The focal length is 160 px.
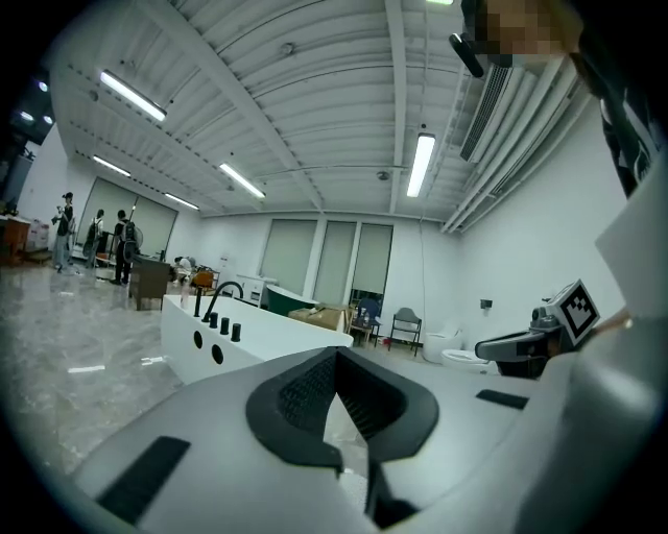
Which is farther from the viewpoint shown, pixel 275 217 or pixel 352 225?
pixel 275 217

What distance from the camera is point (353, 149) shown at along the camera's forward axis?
80.37 inches

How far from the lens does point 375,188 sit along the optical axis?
286.2 centimetres

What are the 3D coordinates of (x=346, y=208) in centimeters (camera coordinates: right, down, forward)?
(30.2, -146.5, 364.4)

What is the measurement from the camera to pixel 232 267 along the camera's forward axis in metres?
4.444

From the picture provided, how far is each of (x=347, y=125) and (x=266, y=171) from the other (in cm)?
191.9

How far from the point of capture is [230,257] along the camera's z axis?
4.539 m

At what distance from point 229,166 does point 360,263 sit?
330.0 cm

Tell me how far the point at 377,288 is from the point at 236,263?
4140mm

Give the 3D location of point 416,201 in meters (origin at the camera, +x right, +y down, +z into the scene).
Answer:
(1.742, -1.401, 2.922)

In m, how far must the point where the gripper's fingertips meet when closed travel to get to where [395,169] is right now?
2.537

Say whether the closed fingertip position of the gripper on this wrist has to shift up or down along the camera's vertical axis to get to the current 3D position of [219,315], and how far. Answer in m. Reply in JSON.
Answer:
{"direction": "down", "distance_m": 0.281}

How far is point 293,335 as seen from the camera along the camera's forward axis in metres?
0.983

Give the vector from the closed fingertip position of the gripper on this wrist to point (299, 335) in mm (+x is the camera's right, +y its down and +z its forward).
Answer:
(-239, 395, 890)

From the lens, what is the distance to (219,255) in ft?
15.399

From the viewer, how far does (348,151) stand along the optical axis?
2099 mm

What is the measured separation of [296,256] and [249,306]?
8.756ft

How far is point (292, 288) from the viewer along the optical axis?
12.913 ft

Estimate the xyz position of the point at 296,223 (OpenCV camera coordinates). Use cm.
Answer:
(-101.5, -125.7, 423.5)

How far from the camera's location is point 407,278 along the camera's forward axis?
3.168 metres

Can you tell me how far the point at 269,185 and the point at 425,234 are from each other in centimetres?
372.7

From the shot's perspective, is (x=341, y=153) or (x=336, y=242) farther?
(x=336, y=242)

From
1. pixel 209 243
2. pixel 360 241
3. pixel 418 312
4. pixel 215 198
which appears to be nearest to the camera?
pixel 418 312

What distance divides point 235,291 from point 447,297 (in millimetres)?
5053

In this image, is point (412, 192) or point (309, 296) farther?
point (309, 296)

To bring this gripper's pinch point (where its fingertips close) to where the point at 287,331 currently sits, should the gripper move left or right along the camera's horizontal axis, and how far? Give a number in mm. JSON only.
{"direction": "left", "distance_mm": 326}

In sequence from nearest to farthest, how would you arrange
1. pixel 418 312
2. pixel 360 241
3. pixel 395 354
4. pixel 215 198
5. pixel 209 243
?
1. pixel 395 354
2. pixel 418 312
3. pixel 360 241
4. pixel 215 198
5. pixel 209 243
